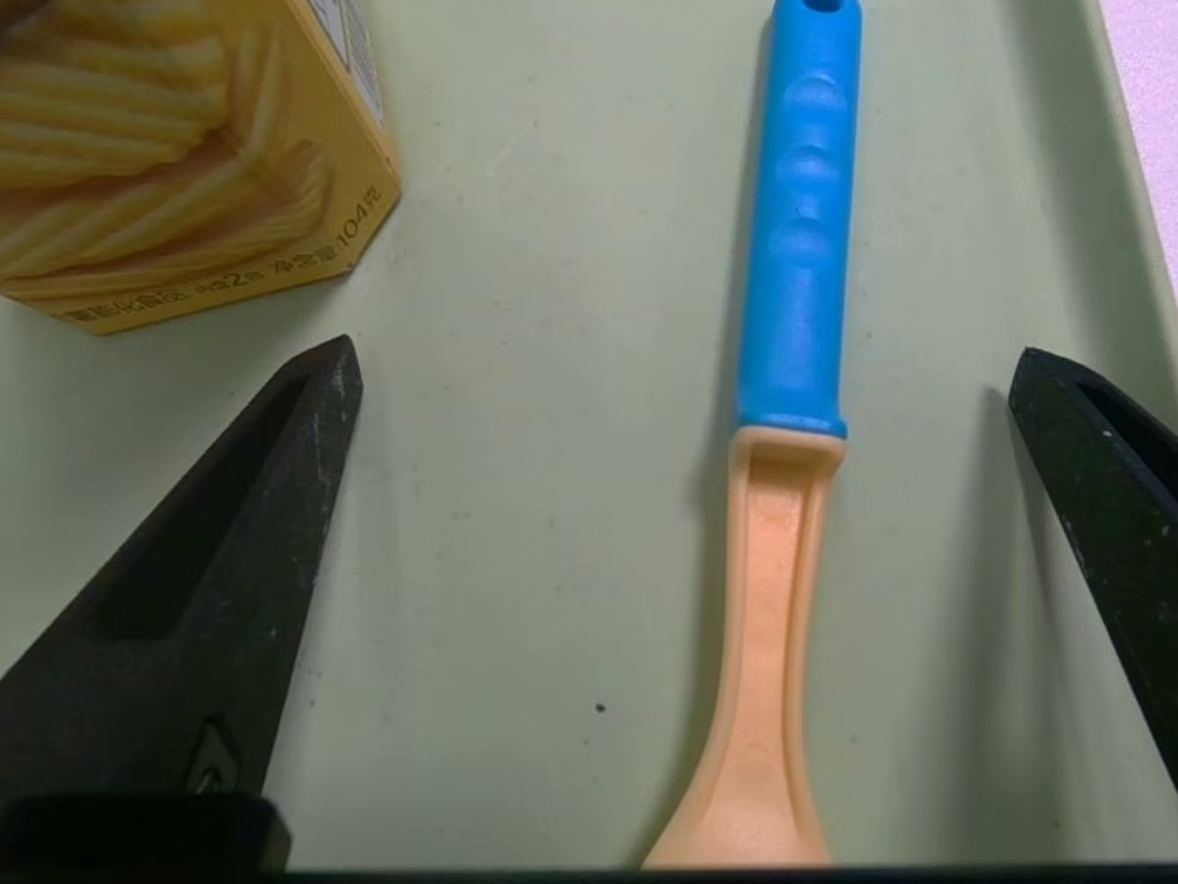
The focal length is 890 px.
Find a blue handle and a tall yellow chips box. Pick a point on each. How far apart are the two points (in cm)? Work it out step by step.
Blue handle: pixel (792, 325), depth ≈ 11.8 cm
Tall yellow chips box: pixel (69, 99), depth ≈ 7.8 cm
Gap across the image ≈ 7.4 cm
Depth gap = 11.8 - 7.8 = 4.0 cm
Total distance = sqrt(gap across the image^2 + depth gap^2) = sqrt(7.4^2 + 4.0^2) = 8.4 cm
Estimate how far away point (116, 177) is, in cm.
9.2
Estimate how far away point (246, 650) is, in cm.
8.4
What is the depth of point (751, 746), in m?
0.110
